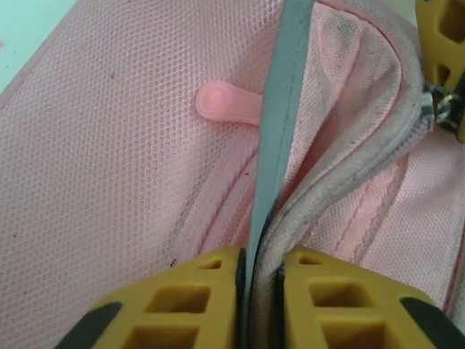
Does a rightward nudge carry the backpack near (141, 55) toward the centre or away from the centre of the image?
Toward the centre.
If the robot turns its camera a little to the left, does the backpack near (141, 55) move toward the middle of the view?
Yes.
